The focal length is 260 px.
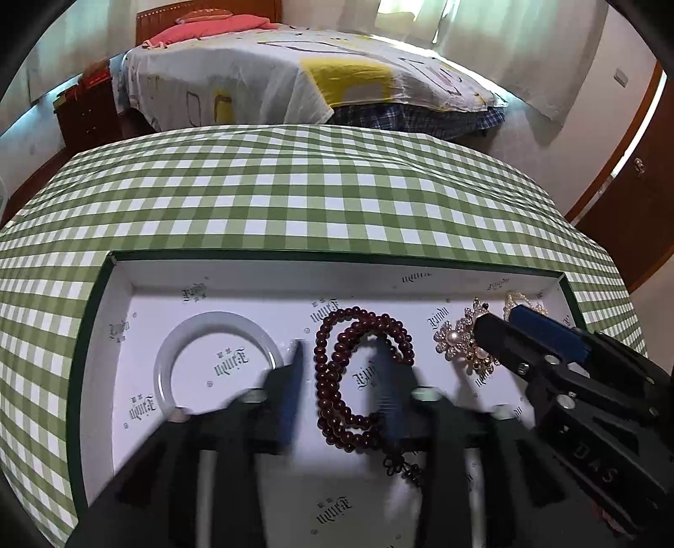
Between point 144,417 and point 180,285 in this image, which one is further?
point 180,285

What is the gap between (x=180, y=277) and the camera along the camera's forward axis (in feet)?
0.394

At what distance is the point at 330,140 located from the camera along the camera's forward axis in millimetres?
274

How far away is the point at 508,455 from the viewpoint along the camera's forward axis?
1.85 inches

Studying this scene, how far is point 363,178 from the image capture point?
211 mm

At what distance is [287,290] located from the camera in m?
0.138

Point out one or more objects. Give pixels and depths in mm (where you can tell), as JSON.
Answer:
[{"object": "wooden door", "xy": [632, 189]}, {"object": "white-lined jewelry box", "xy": [252, 269], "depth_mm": 123}, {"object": "dark red bead bracelet", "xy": [332, 379]}, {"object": "pale jade bangle", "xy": [168, 358]}, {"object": "brooch", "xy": [458, 337], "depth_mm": 141}]

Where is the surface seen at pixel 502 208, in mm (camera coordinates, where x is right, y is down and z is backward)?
(180, -82, -239)

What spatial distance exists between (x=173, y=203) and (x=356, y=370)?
0.605 feet

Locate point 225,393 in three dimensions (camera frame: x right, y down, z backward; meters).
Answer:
(-0.056, 0.054, -0.109)

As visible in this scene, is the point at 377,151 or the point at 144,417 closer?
the point at 144,417

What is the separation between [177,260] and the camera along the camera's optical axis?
111 mm

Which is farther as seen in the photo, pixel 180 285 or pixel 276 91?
pixel 276 91

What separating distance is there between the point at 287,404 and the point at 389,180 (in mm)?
197

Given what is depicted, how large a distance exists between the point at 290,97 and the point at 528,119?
150.4 cm

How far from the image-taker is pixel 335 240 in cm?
17.5

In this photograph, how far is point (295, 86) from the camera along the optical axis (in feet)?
0.945

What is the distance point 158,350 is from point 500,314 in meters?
0.225
